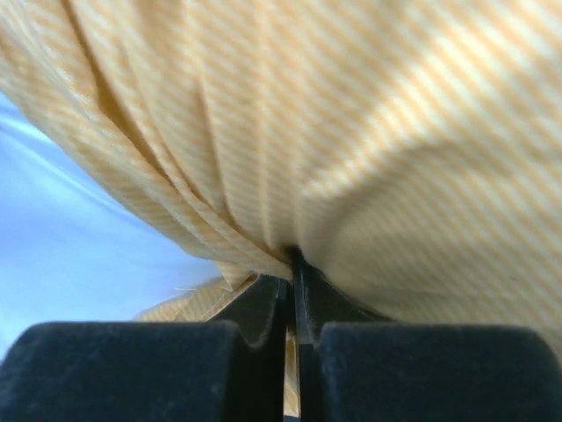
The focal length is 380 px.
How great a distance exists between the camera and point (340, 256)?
116 millimetres

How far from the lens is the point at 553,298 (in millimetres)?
87

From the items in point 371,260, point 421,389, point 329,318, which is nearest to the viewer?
point 421,389

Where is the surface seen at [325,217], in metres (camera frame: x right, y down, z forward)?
(0.012, 0.002, 0.106)

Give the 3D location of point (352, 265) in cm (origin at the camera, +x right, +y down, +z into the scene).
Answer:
(2.2, 1.7, 11.6)

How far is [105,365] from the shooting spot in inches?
1.26

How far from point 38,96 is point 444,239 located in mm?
130

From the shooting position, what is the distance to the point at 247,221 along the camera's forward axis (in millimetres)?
119

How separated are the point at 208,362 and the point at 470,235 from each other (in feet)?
0.250

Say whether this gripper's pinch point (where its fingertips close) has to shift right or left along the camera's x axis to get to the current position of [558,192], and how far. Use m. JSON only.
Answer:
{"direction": "right", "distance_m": 0.053}

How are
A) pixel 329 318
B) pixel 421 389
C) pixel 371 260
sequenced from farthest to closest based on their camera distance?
pixel 371 260
pixel 329 318
pixel 421 389

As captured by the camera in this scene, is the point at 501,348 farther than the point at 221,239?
No

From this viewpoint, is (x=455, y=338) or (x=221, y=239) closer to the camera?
(x=455, y=338)

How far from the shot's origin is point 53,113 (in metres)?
0.125

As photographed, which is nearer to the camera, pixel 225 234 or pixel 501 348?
pixel 501 348

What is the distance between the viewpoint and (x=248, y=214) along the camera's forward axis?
117 millimetres

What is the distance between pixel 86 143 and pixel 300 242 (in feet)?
0.251

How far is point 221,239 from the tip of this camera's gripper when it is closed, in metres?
0.034

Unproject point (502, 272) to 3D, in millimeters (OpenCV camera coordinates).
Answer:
(54, 15, 89)

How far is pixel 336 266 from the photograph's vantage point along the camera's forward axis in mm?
119

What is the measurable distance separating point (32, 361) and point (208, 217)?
8.9 cm

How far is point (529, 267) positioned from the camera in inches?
3.37

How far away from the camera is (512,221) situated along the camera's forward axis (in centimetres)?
8.2

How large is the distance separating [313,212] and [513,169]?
0.162 feet

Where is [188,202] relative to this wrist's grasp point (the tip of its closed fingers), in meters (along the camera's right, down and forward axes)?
(-0.034, -0.020, -0.027)

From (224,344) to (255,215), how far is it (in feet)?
0.274
